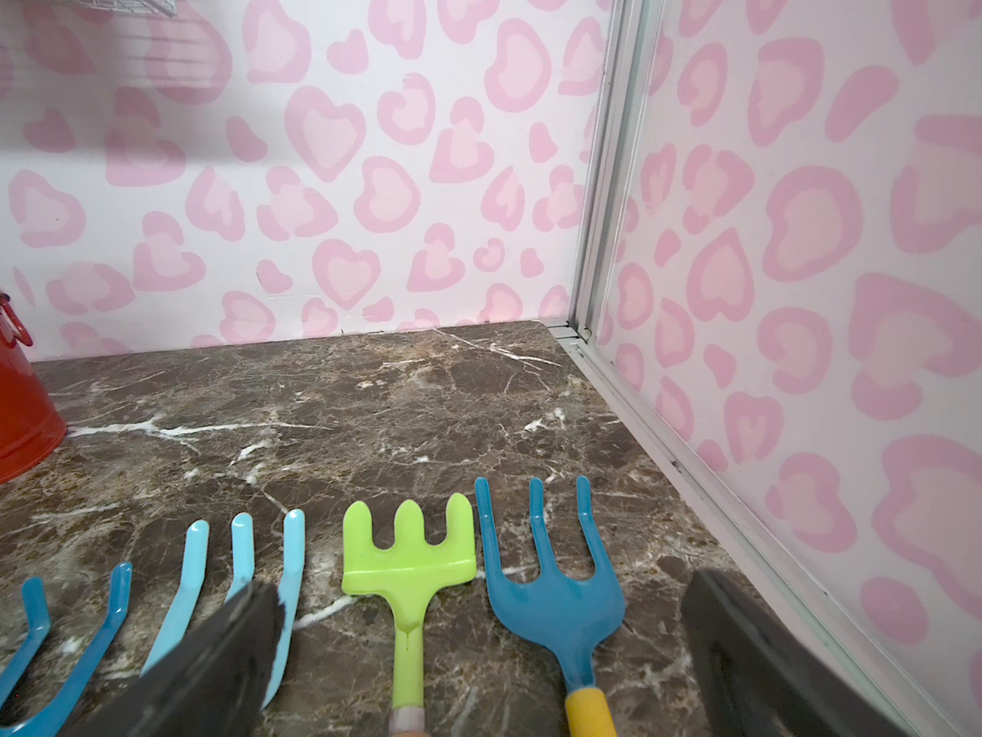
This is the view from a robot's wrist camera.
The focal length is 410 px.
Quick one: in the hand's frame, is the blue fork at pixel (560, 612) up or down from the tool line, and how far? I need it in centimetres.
Go 11 centimeters down.

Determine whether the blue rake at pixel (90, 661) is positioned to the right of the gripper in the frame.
no

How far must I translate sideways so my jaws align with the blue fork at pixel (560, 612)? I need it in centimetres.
Close to 4 centimeters to the right.

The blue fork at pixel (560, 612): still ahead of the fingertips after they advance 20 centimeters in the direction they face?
no

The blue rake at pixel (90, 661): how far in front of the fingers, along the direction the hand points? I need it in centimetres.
Close to 5 centimeters.

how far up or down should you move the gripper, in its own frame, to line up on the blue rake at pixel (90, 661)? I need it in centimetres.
Should be 10 centimeters down.

